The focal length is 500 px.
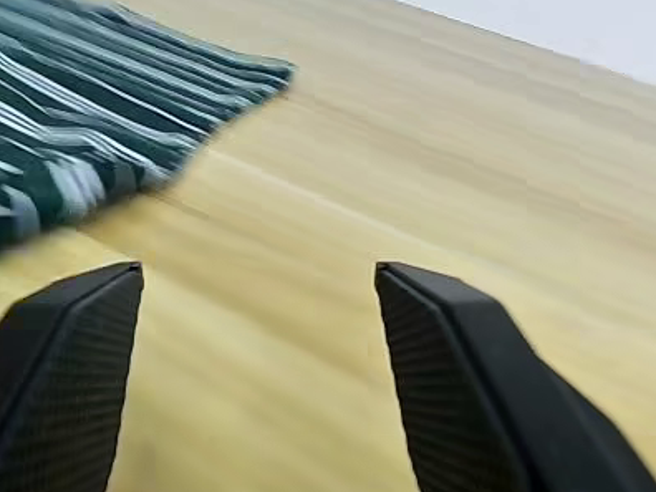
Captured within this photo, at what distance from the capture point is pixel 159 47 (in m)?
0.32

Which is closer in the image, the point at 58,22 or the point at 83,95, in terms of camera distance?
the point at 83,95

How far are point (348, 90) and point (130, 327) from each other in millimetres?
296

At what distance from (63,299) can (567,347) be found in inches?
6.76

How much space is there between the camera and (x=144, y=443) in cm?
11.6

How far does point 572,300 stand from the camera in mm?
215

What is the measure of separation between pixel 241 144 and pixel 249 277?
0.318 feet

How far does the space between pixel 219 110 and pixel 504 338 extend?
0.753 ft

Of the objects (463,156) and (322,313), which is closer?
(322,313)

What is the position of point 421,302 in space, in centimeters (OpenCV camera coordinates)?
(1.4, 0.9, 8.0)

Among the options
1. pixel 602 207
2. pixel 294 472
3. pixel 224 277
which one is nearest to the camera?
pixel 294 472

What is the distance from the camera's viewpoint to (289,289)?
0.567 feet

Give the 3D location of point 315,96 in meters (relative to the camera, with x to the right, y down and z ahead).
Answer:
(-0.008, -0.098, 0.329)

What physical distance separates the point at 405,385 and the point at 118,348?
52 millimetres

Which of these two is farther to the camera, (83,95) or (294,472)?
(83,95)

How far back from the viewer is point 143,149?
0.699 ft

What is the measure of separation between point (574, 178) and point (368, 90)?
0.476 feet

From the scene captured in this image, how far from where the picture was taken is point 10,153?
0.595 ft

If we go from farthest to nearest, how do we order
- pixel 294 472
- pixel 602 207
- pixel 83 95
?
pixel 602 207 > pixel 83 95 > pixel 294 472

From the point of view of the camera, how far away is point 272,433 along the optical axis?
12.9cm

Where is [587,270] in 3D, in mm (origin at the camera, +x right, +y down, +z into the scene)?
(113, 11, 240)

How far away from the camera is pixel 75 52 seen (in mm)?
277

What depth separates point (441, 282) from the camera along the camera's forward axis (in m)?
0.09
